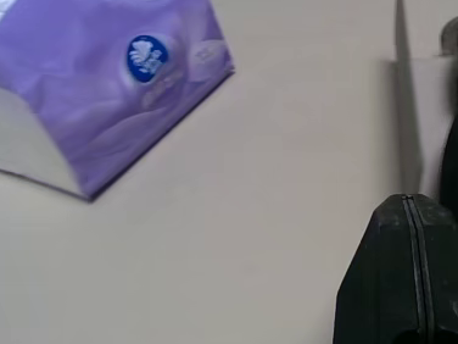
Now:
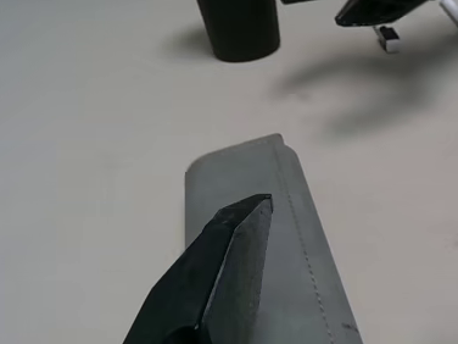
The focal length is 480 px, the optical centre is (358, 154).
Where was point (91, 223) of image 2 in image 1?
[342, 64]
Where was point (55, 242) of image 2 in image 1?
[313, 74]
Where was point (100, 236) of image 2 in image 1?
[351, 73]
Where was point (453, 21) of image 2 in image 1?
out of view
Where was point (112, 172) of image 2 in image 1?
[353, 28]
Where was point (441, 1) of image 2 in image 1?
out of view
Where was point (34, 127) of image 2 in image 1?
out of view
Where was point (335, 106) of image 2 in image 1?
out of view
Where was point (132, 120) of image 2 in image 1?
out of view
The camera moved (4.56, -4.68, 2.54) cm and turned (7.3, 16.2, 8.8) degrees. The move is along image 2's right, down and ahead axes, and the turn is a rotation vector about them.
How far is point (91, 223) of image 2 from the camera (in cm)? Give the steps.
Match in image 1: (342, 64)
Lens distortion: small
With the camera's turn undone = (342, 64) rotated by (-7.3, -16.2, -8.8) degrees = (193, 138)
Shift in x = 193 − 91 = 102 px
Pixels from centre = 193 − 358 = -165 px
Depth = (focal length × move right − pixels from centre × move ahead) ÷ shift = (480 × 4.56 − (-165) × 2.54) ÷ 102 = (2188.8 − (-419.1)) ÷ 102 = 2607.9 ÷ 102 = 25.6 cm
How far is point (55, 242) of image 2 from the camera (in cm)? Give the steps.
Match in image 1: (313, 74)
Lens distortion: small
With the camera's turn undone = (313, 74) rotated by (-7.3, -16.2, -8.8) degrees = (162, 152)
Shift in x = 162 − 55 = 107 px
Pixels from centre = 162 − 358 = -196 px
Depth = (focal length × move right − pixels from centre × move ahead) ÷ shift = (480 × 4.56 − (-196) × 2.54) ÷ 107 = (2188.8 − (-497.84)) ÷ 107 = 2686.64 ÷ 107 = 25.1 cm
